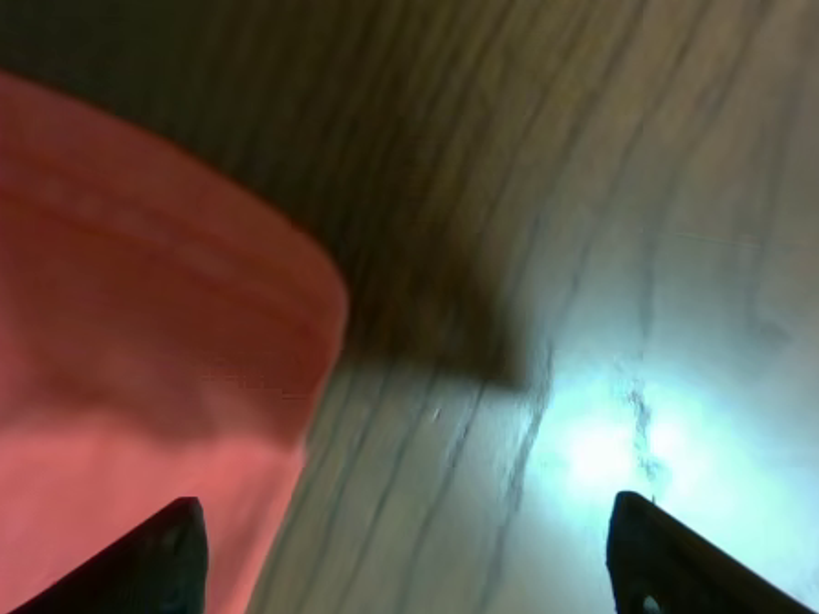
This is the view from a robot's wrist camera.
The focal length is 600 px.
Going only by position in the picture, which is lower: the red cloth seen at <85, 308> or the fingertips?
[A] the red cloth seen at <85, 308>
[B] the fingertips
[B] the fingertips
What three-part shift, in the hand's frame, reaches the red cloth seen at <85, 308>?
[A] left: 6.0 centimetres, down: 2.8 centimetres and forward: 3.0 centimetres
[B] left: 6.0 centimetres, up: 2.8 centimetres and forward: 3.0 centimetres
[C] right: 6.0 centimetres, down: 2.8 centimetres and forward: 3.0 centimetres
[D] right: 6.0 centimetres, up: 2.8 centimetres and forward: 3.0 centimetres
[B] left: 6.0 centimetres, up: 2.8 centimetres and forward: 3.0 centimetres
